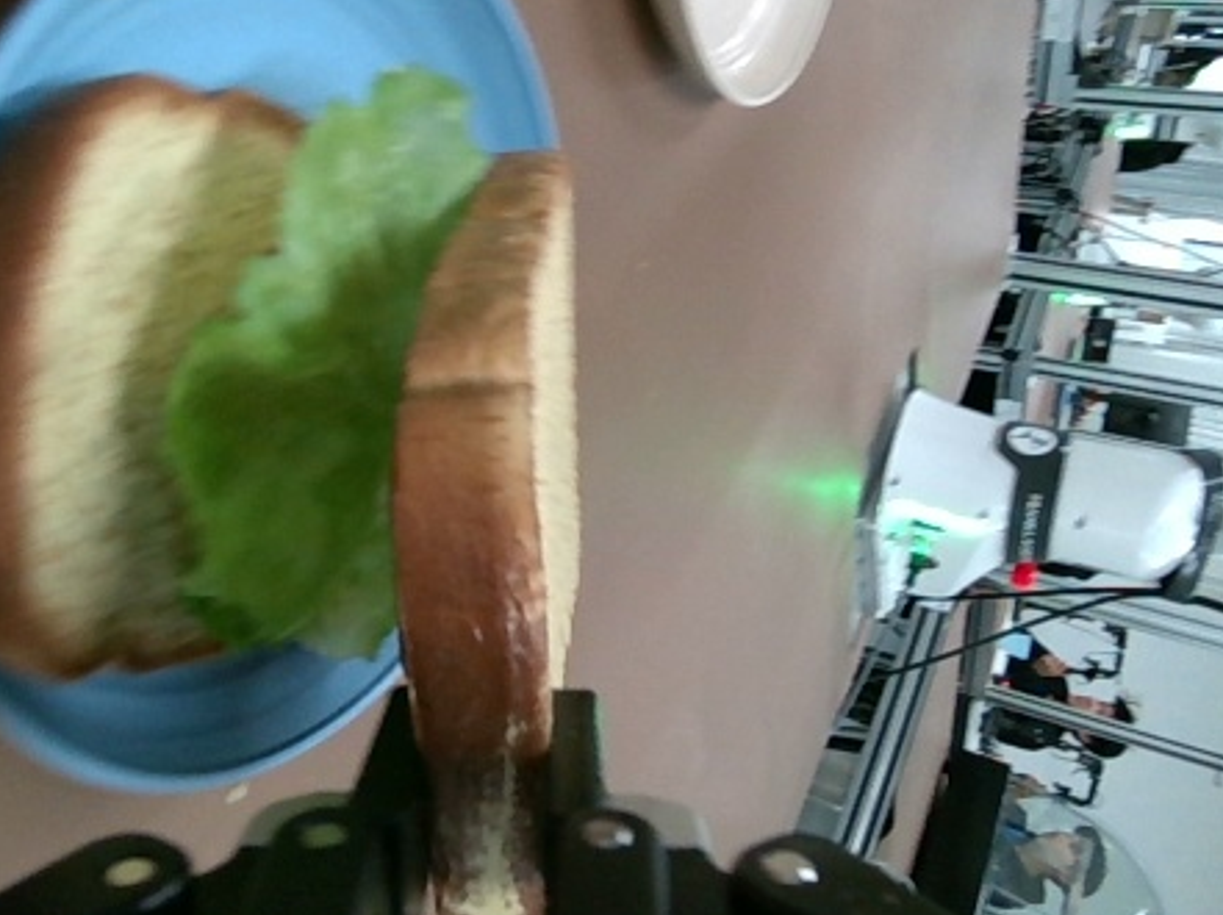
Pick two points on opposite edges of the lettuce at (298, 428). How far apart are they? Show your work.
Actual size: about 10.9 cm
Edge pixels: (254, 647), (369, 87)
Apparent size = sqrt((369 - 254)^2 + (647 - 87)^2) = 572 px
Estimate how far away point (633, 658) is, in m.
0.517
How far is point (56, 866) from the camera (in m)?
0.111
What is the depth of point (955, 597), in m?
1.056
